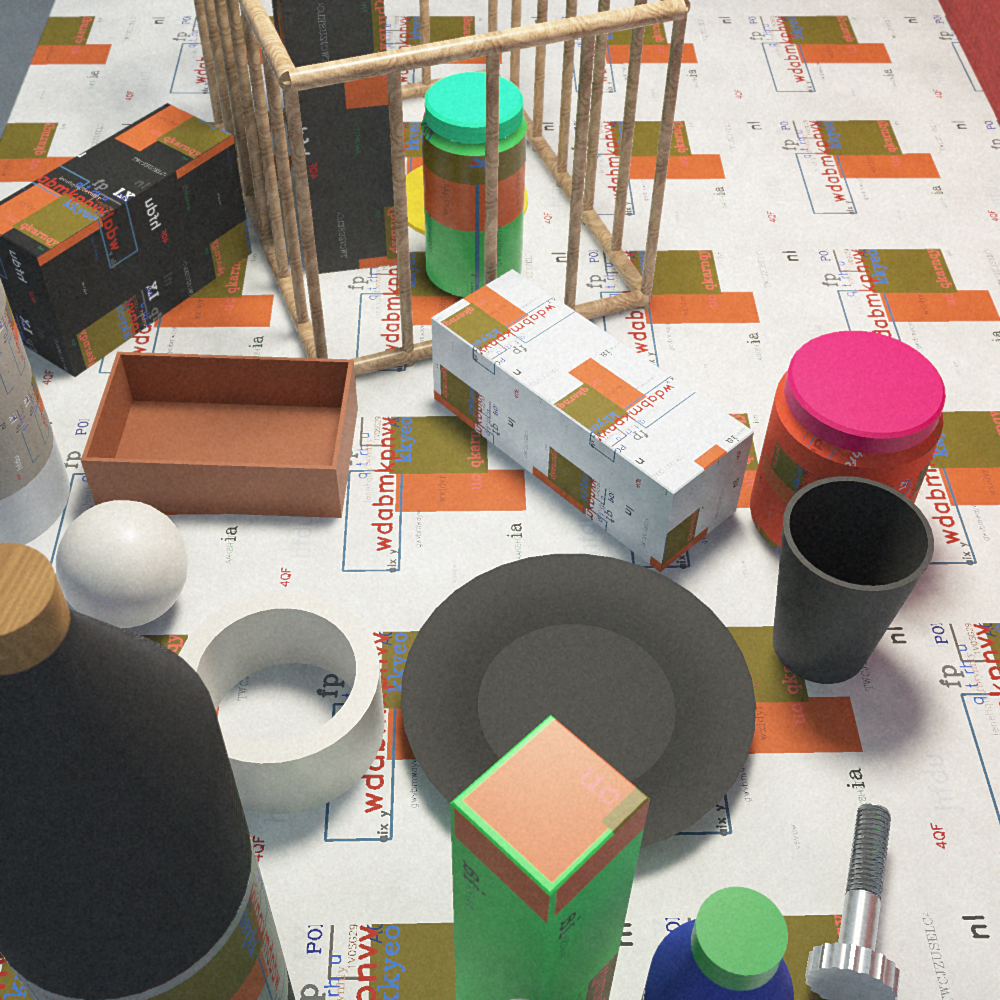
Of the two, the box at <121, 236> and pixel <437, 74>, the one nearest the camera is the box at <121, 236>.
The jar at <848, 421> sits 652mm from the camera.
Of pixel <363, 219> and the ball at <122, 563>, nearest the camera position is the ball at <122, 563>.
